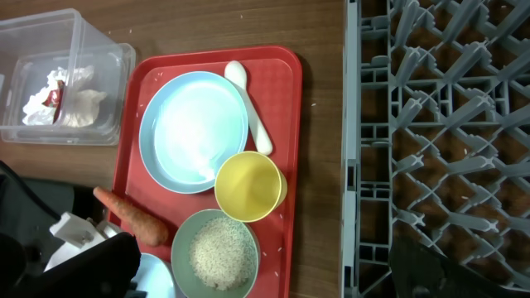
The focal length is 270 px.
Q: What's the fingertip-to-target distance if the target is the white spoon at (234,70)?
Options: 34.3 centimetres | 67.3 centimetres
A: 34.3 centimetres
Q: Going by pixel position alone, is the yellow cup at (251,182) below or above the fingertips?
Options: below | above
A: above
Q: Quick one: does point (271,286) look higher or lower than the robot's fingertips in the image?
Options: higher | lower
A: lower
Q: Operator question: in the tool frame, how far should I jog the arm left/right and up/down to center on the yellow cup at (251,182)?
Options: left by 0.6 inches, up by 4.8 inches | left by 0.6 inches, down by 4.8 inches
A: left by 0.6 inches, down by 4.8 inches
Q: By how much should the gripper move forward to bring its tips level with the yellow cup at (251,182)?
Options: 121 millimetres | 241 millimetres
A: 241 millimetres
